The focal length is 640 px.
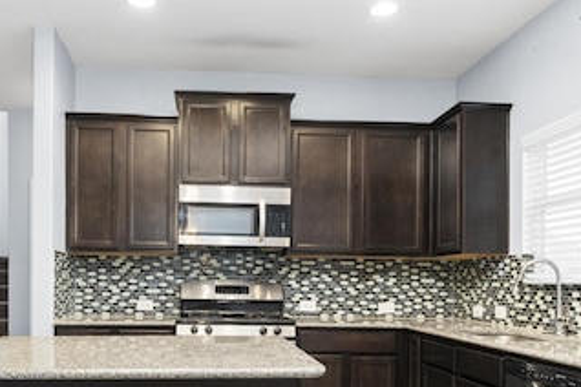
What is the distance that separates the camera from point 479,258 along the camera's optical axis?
184 inches

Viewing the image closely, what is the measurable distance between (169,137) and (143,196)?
47 centimetres

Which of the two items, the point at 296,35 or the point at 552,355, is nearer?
the point at 552,355

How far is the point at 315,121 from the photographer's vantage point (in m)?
4.94

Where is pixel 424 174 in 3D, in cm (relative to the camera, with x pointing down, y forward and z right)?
(-13, 497, 99)

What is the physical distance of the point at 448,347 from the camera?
3662mm

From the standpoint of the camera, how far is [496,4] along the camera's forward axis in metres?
4.06

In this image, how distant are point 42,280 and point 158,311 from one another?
1074mm

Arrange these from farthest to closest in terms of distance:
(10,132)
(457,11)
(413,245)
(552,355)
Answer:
(10,132)
(413,245)
(457,11)
(552,355)

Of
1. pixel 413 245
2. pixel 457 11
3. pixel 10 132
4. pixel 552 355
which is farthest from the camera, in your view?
pixel 10 132

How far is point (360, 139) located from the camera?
16.3 feet

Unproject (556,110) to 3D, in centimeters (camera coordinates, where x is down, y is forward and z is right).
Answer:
(-46, 393, 152)

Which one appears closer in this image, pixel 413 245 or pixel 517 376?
pixel 517 376

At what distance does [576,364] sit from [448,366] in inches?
52.5

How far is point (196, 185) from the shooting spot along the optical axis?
465 cm

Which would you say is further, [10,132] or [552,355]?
[10,132]

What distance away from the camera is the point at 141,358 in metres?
2.15

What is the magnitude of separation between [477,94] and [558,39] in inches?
42.5

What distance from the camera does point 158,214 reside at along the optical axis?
15.2 feet

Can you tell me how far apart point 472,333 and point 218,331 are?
5.41 ft

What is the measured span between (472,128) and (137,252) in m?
2.46

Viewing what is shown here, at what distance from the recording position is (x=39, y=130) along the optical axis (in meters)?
4.08

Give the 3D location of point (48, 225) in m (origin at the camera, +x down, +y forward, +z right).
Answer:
(0.21, 4.12, -1.61)
